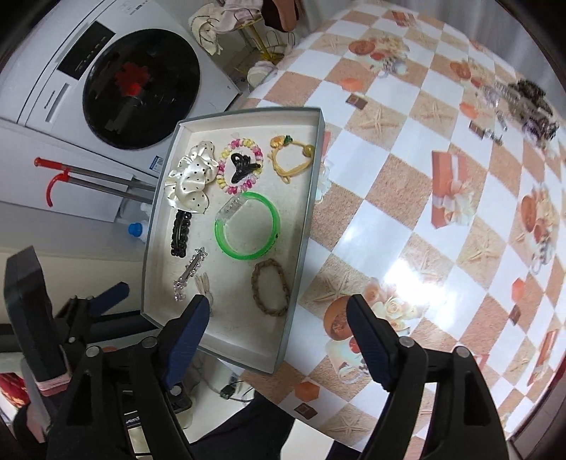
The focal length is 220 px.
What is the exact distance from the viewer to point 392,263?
0.200 meters

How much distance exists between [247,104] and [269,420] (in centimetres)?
50.4

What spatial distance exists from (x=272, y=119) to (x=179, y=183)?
135mm

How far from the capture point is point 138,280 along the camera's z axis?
699 mm

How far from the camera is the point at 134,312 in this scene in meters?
0.751

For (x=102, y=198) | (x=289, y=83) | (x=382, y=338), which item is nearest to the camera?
(x=382, y=338)

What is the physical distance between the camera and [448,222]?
0.593ft

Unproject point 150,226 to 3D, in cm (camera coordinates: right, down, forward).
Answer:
(-17.3, -2.0, 26.2)

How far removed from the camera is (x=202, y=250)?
0.262 m

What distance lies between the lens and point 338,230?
0.221 meters

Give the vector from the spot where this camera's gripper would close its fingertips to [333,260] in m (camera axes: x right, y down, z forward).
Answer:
(0.057, -0.017, 0.091)

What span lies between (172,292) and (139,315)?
694 mm

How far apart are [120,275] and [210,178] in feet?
2.034

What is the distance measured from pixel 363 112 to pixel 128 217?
98.4 centimetres

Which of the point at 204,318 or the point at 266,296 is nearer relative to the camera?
the point at 204,318

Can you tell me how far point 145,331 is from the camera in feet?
2.368

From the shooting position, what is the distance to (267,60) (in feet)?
2.594

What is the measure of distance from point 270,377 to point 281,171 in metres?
0.244

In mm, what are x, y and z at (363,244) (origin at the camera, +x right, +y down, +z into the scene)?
(89, 4, 211)

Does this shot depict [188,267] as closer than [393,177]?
No

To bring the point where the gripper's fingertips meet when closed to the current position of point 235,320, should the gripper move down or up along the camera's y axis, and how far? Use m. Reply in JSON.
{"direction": "down", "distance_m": 0.058}

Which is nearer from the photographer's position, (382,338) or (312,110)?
(382,338)

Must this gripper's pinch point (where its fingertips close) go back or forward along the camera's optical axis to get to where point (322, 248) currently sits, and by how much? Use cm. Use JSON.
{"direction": "forward", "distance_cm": 9.5}

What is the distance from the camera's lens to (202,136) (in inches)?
11.14

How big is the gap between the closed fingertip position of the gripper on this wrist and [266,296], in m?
0.109

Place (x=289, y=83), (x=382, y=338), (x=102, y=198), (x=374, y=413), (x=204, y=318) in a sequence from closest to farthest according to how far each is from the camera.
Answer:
(x=382, y=338) < (x=204, y=318) < (x=374, y=413) < (x=289, y=83) < (x=102, y=198)

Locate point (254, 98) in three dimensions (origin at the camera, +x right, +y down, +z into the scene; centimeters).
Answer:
(-3.4, -20.8, 26.7)
